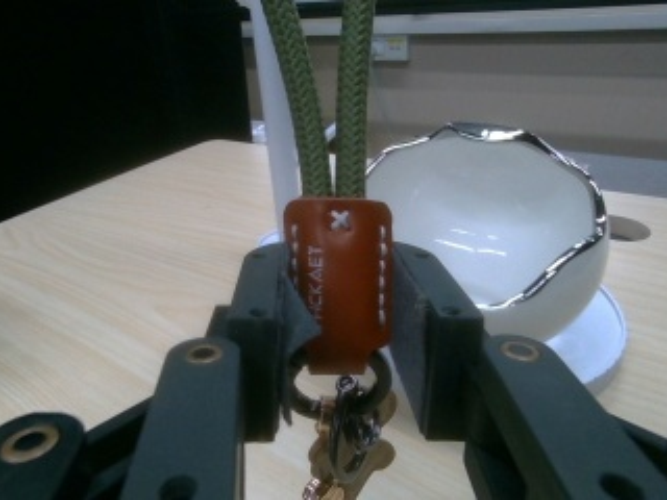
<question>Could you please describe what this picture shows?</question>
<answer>A dark two-fingered gripper holds a brown leather keychain with a green cord and metal rings above a light wooden table, with a white bowl with a shiny silver rim behind it.</answer>
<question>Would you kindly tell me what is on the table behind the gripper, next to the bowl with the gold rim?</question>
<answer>The bowl's rim is silver, not gold; a white upright object stands beside it.</answer>
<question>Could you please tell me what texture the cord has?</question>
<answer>A braided, woven texture.</answer>
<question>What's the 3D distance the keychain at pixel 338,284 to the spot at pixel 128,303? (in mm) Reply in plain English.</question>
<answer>It's about 292 mm.</answer>
